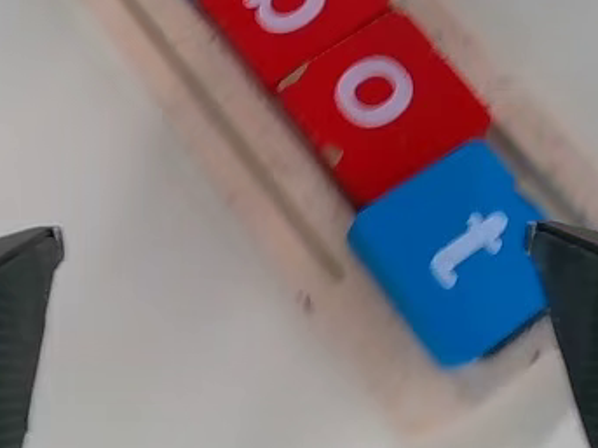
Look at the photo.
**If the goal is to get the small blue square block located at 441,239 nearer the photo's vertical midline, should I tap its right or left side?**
right

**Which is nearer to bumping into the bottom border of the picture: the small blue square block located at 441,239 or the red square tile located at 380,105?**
the small blue square block

